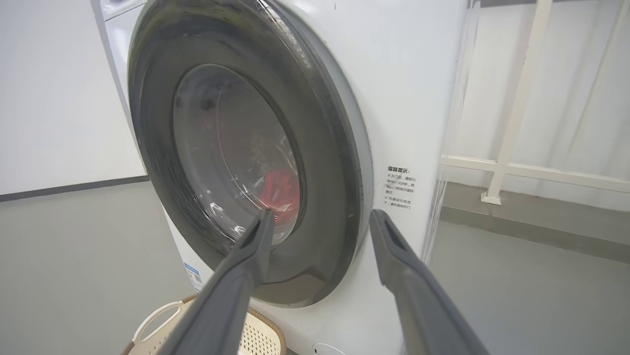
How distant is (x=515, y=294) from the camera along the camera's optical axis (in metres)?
0.61

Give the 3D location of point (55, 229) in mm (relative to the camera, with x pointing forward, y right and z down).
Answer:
(1051, -1177, 243)

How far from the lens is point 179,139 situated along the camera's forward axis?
0.44m

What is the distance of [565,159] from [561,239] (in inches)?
10.28

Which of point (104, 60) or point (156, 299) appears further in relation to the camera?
point (104, 60)

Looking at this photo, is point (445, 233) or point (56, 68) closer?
point (445, 233)

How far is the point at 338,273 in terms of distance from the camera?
274 mm

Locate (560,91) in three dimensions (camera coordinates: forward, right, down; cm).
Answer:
(69.3, 76.8, -26.2)

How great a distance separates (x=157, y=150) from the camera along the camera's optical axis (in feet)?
1.46

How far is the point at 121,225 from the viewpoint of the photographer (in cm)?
105.2

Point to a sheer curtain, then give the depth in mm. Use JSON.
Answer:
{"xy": [517, 162], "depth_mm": 816}

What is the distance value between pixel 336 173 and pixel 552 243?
0.95 meters

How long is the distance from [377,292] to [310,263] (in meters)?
0.10

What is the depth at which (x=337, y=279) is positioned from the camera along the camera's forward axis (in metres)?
0.28

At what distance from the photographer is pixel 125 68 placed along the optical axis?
1.344ft

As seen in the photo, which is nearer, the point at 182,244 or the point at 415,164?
the point at 415,164

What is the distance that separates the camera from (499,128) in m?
0.81

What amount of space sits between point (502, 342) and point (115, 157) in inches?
76.43
